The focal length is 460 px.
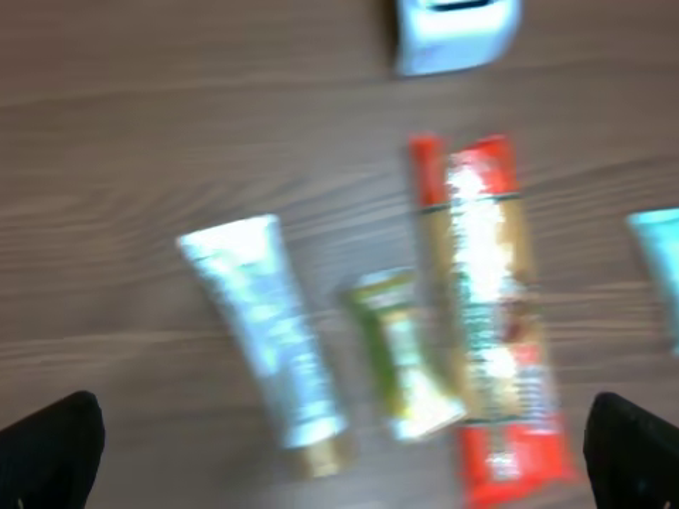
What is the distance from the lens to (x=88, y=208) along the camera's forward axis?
39.5cm

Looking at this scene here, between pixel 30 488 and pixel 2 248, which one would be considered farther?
pixel 2 248

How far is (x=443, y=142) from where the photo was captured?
426 mm

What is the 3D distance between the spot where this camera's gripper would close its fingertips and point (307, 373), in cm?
25.6

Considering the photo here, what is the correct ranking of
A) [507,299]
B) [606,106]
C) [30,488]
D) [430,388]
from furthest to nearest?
[606,106]
[507,299]
[430,388]
[30,488]

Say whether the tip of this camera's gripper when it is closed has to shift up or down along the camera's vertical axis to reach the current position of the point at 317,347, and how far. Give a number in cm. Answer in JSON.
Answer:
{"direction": "down", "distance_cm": 4.6}

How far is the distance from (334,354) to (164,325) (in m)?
0.147

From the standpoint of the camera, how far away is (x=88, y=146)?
1.316 ft

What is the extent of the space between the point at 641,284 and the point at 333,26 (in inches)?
14.80

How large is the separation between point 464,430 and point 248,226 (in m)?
0.250

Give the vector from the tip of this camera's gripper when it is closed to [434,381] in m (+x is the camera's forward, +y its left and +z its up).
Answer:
(0.259, -0.075, -0.064)

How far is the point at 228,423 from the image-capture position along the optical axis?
0.385 meters

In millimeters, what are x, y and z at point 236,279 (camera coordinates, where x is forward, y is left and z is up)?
(358, 80, -19)

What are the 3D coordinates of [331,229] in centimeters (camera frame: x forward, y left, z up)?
(40.9, 0.7, 2.2)

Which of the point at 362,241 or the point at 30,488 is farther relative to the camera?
the point at 362,241

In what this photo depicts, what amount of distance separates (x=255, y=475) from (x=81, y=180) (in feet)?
0.967

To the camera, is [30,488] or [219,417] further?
[219,417]

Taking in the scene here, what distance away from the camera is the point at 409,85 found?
16.92 inches

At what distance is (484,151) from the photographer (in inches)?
15.14

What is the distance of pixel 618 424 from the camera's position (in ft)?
0.264

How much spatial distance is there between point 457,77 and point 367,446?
346mm

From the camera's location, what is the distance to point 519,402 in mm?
369

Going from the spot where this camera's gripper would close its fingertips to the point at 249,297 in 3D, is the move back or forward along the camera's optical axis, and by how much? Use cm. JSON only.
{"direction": "forward", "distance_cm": 26.0}

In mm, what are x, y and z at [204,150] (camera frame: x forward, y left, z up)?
(409, 121, 93)

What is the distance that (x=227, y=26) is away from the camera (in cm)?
42.3

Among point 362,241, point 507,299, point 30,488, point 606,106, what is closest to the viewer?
point 30,488

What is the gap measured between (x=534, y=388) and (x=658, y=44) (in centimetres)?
36.4
